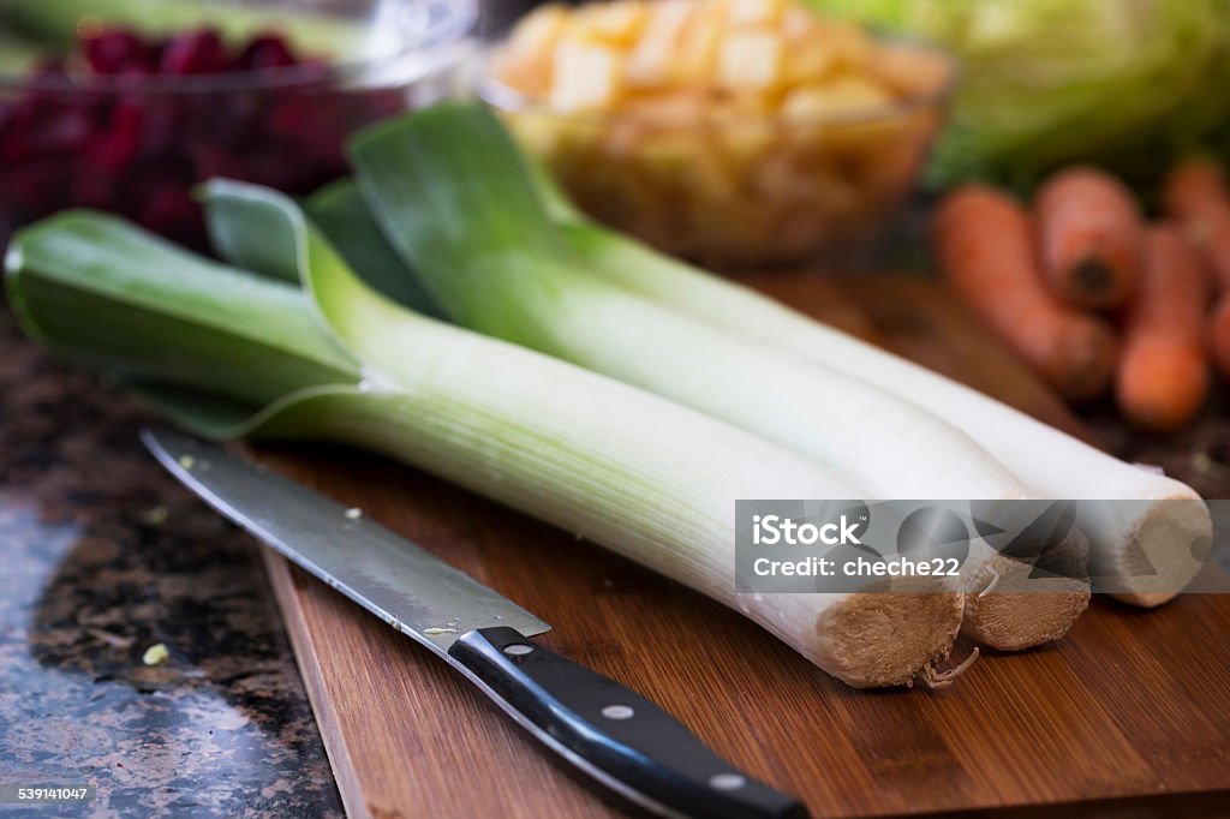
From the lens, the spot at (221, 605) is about 637 millimeters away.
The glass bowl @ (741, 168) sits 775 millimeters from the camera.
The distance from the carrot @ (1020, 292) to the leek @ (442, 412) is 254 millimeters.
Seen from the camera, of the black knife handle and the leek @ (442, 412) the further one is the leek.
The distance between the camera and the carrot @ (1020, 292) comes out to 783 millimeters.
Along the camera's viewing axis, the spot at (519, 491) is 627 millimeters out.
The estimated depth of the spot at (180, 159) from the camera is 772 millimeters.
